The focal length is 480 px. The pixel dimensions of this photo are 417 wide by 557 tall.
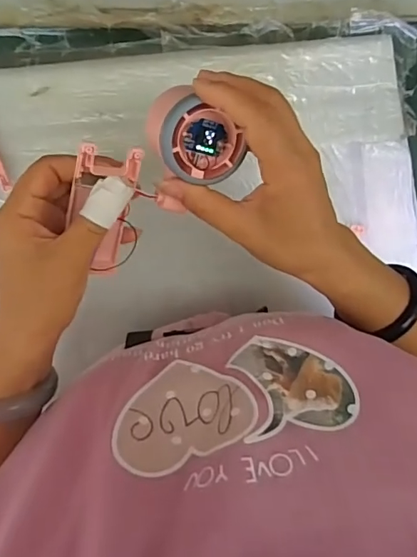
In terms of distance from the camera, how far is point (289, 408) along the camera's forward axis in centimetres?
28.2

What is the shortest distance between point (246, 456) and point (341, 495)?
0.04 metres

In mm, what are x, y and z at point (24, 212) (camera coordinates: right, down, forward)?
(-110, -41, 283)

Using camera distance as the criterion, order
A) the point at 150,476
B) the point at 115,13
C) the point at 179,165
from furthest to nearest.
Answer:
the point at 115,13 > the point at 179,165 > the point at 150,476

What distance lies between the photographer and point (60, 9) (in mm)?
452

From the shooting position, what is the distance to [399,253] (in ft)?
1.81

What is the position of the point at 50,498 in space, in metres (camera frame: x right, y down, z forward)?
(-0.078, 0.102, 0.262)

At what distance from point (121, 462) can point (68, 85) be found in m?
0.37

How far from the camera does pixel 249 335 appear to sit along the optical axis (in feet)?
1.06

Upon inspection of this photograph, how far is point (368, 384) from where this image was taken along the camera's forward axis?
28.1cm

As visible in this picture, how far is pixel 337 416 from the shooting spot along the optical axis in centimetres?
27.4

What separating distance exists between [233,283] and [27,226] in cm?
27.6

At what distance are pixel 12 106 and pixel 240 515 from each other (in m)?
0.42

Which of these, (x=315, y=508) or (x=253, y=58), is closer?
(x=315, y=508)

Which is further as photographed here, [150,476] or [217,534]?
[150,476]

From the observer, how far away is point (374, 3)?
0.48 meters

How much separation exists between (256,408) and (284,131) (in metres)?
0.15

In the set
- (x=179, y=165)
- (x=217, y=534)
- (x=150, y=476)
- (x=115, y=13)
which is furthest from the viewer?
(x=115, y=13)

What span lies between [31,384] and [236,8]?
1.361ft

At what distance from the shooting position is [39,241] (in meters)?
0.29

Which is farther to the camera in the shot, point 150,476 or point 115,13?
point 115,13

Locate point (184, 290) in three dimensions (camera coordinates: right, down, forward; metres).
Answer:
(-0.027, 0.007, 0.535)

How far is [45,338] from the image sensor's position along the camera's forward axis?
1.002ft
